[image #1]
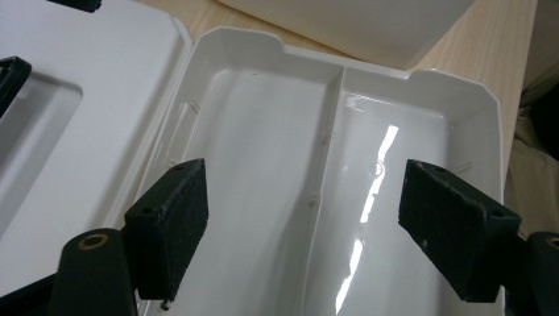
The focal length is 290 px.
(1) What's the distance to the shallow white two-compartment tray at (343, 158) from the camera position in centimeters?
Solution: 17.3 cm
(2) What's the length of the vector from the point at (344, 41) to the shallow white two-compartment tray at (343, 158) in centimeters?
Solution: 7.4 cm
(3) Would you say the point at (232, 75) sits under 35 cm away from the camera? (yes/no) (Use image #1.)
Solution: yes
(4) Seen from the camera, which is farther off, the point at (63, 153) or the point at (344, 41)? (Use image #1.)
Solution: the point at (344, 41)
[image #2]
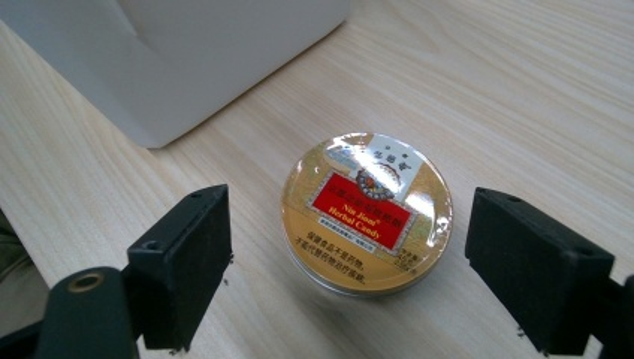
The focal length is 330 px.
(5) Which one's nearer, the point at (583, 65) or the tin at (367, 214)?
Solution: the tin at (367, 214)
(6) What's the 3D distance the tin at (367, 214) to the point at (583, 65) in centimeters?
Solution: 17.3 cm
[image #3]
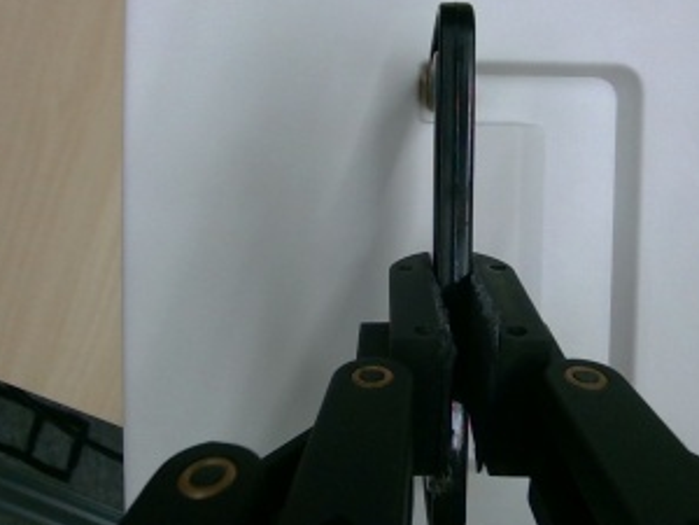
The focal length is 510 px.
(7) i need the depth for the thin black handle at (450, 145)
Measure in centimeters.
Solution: 8.9 cm
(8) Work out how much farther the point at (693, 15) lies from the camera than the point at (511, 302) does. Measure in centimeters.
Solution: 5.8 cm
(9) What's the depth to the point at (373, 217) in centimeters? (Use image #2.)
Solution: 12.8 cm
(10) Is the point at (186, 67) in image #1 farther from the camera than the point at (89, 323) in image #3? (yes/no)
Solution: no
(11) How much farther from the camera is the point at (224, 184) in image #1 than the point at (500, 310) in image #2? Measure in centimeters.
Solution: 3.2 cm
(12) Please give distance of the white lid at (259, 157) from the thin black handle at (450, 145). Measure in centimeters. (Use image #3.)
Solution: 7.3 cm
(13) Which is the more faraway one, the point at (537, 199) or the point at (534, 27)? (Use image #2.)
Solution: the point at (534, 27)
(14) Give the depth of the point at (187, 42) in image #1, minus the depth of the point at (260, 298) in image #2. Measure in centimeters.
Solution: 3.1 cm
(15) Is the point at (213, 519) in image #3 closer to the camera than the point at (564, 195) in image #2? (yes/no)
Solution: yes
